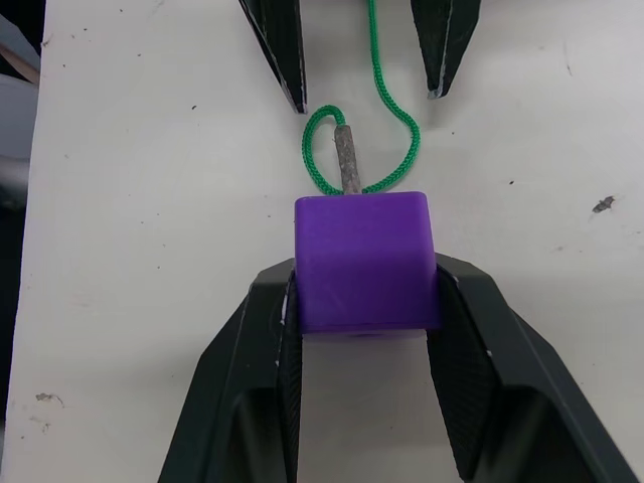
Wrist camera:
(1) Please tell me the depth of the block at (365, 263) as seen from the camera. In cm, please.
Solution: About 8.0cm.
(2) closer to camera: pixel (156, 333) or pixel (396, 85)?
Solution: Pixel (156, 333) is nearer the lens.
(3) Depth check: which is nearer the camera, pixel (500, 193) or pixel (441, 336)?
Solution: Looks like pixel (441, 336).
